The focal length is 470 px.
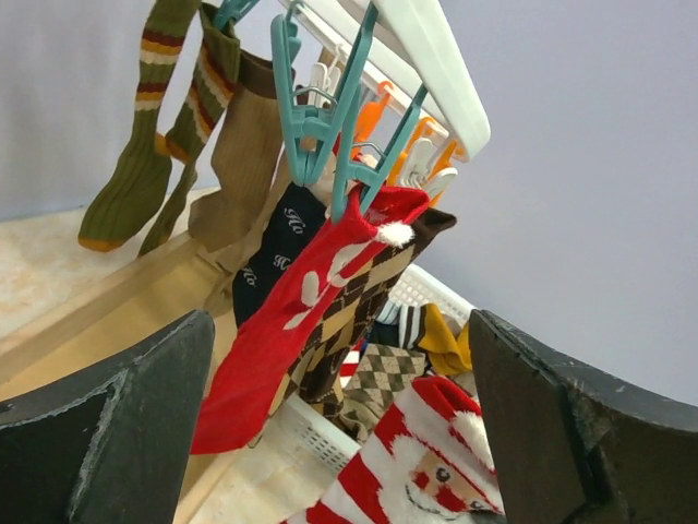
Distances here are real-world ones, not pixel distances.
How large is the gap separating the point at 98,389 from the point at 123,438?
12 millimetres

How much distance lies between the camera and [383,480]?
19.6 centimetres

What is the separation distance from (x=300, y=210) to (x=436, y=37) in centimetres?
30.6

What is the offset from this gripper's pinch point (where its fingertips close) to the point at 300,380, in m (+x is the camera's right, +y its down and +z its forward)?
(-0.039, 0.083, 0.257)

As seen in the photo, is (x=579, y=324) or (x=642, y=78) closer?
(x=642, y=78)

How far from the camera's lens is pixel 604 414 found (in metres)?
0.074

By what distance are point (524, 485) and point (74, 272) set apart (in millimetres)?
599

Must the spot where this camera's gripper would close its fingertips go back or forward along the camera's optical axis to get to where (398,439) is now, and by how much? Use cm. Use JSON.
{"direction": "forward", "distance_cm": 3.9}

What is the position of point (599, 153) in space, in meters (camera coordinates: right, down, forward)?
(0.393, -0.170, 0.743)

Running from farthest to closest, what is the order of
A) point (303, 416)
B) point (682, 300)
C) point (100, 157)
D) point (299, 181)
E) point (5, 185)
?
point (682, 300) > point (100, 157) > point (5, 185) > point (303, 416) > point (299, 181)

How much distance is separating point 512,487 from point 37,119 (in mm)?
638

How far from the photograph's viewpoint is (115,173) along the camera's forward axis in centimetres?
49.3

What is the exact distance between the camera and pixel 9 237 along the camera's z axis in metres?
0.563

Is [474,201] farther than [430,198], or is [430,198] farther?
[474,201]

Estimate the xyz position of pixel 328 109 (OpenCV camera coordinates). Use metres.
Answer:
(-0.007, -0.054, 0.168)

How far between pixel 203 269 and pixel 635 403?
0.638 m

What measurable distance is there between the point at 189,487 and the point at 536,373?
45.0 cm

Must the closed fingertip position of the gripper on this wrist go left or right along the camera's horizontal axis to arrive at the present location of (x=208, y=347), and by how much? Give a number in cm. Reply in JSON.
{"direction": "left", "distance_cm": 4.1}

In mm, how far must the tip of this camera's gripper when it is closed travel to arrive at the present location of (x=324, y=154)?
60

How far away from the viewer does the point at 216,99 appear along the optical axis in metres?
0.474

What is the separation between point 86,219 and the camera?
0.516 meters

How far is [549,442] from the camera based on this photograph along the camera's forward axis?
9.2 cm

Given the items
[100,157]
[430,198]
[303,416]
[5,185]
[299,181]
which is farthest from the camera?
[100,157]

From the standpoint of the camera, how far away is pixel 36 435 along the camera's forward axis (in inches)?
2.48

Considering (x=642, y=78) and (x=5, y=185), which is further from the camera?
(x=642, y=78)

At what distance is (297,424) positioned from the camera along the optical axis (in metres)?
0.503

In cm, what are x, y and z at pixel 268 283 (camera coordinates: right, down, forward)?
(-8.6, 2.3, 50.5)
